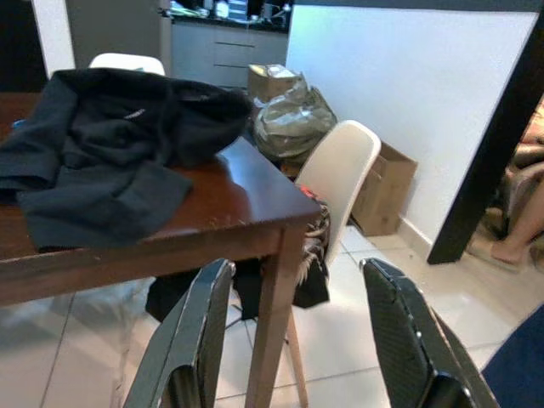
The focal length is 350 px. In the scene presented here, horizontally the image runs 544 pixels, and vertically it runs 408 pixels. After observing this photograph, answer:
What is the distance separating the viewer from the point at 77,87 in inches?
20.59

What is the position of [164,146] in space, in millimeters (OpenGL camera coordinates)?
(-168, 85, -531)

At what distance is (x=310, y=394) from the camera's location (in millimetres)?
953

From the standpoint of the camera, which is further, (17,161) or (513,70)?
(513,70)

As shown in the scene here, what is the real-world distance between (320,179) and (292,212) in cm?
37.6

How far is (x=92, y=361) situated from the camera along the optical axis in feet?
3.18

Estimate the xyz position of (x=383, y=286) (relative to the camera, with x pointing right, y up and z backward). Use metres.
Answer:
(0.029, -0.023, -0.093)

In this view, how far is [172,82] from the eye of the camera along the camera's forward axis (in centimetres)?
52.2

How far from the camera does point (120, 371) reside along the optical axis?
950 mm

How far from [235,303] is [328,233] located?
24.4 centimetres

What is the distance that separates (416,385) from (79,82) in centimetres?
59.4

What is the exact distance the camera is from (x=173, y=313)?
8.4cm

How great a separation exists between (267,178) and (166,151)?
16.0 centimetres

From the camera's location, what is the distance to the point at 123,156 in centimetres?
49.2

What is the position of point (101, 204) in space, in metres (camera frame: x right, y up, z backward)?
(-0.193, -0.002, -0.388)

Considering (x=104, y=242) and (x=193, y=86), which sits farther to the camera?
(x=193, y=86)

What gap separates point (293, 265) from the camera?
0.53m

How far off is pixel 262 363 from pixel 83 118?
0.52 m

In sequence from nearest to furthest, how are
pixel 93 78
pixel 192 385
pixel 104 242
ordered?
pixel 192 385
pixel 104 242
pixel 93 78

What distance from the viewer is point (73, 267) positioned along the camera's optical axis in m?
0.37

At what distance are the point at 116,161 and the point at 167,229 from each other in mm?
146

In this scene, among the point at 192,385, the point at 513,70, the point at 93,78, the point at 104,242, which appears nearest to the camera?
the point at 192,385

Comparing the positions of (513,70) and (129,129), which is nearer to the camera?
(129,129)
